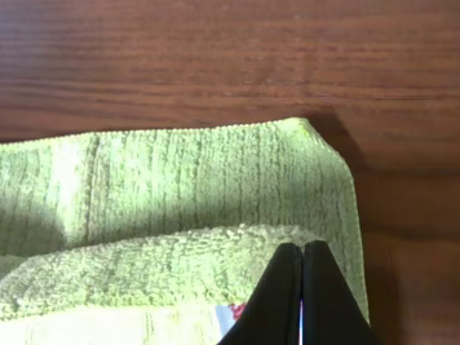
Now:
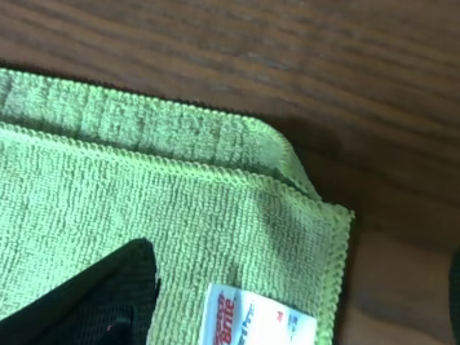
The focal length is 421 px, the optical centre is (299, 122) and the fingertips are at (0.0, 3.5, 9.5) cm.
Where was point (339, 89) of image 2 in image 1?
[337, 86]
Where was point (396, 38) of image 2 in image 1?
[367, 43]
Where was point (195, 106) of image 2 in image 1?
[237, 124]
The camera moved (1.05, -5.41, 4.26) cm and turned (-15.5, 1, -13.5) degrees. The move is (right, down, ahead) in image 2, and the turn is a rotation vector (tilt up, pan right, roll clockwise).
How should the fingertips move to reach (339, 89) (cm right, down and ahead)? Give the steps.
Same point in image 1: (337, 86)
Lens distortion: small
Without the rotation = (337, 86) rotated by (15.5, -1, 13.5) degrees = (353, -23)
Disparity in y = -23 - 89 = -112 px
Pixels from centre = -23 - 122 = -145 px
Depth = (focal length * move down - pixels from centre * move ahead) / disparity = (421 * (-5.41) - (-145) * 4.26) / (-112) = (-2277.61 - (-617.7)) / (-112) = -1659.91 / (-112) = 14.8 cm
Right of the camera = (x - centre x) * depth / focal length = (339 - 299) * 14.8 / 421 = 1.4 cm
Down from the camera = (y - centre y) * depth / focal length = (89 - 122) * 14.8 / 421 = -1.2 cm
Offset = (right, down, depth) - fingertips = (1.4, -1.2, 14.8) - (0.0, 3.5, 9.5) = (1.4, -4.7, 5.3) cm
Between the fingers? no
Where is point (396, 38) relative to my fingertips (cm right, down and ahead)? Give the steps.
Same point in image 1: (367, 43)
Lens distortion: small
Without the rotation = (367, 43) rotated by (15.5, -1, 13.5) degrees = (397, -63)
Disparity in y = -63 - 38 = -101 px
Pixels from centre = -63 - 122 = -185 px
Depth = (focal length * move down - pixels from centre * move ahead) / disparity = (421 * (-5.41) - (-185) * 4.26) / (-101) = (-2277.61 - (-788.1)) / (-101) = -1489.51 / (-101) = 14.7 cm
Right of the camera = (x - centre x) * depth / focal length = (396 - 299) * 14.7 / 421 = 3.4 cm
Down from the camera = (y - centre y) * depth / focal length = (38 - 122) * 14.7 / 421 = -2.9 cm
Offset = (right, down, depth) - fingertips = (3.4, -2.9, 14.7) - (0.0, 3.5, 9.5) = (3.4, -6.4, 5.2) cm
Between the fingers? no
